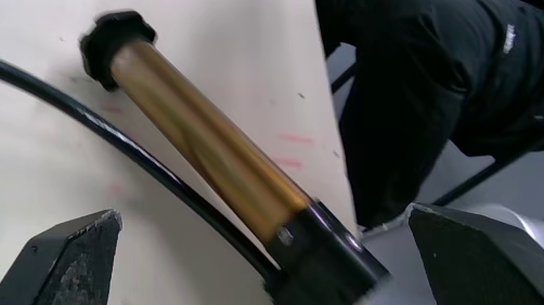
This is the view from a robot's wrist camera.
[request] Would the black fitting have to move rightward in the image to sit directly above or below the gold barrel?
[reply] Yes.
[request] For a viewer looking at a mirror reflection of this photo, which item sits on the right-hand side, the black fitting or the gold barrel?
[reply] The black fitting.
